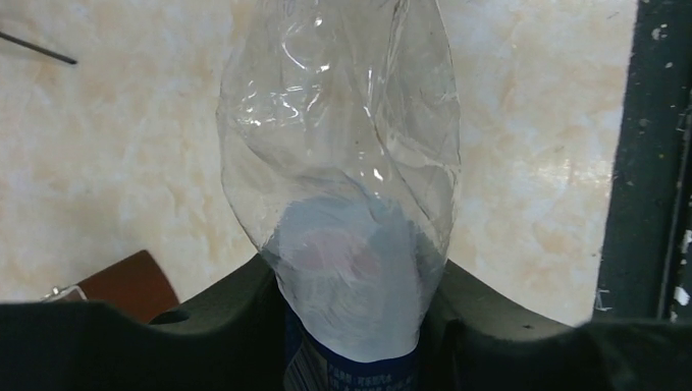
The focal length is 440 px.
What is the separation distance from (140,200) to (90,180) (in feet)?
0.18

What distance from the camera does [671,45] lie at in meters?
0.24

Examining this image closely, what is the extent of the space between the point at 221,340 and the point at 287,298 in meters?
0.03

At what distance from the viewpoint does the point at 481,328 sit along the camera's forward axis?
6.9 centimetres

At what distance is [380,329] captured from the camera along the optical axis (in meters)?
0.08

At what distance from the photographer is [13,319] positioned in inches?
1.32

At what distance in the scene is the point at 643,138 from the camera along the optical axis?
25.0 centimetres

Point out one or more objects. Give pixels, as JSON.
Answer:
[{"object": "labelled clear bottle", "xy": [339, 136]}]

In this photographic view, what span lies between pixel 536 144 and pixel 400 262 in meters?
0.22

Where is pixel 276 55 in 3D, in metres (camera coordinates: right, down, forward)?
(-0.014, -0.028, 0.087)

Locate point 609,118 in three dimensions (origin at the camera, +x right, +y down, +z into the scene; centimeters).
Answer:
(15.4, -4.5, 25.2)

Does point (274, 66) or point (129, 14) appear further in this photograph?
point (129, 14)

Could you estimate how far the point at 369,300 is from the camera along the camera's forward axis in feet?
0.27

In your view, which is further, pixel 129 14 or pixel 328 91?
pixel 129 14

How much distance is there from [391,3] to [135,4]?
0.33 meters

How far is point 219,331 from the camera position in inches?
2.52

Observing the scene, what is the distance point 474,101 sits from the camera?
274 mm

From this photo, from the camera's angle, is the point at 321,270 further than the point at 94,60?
No
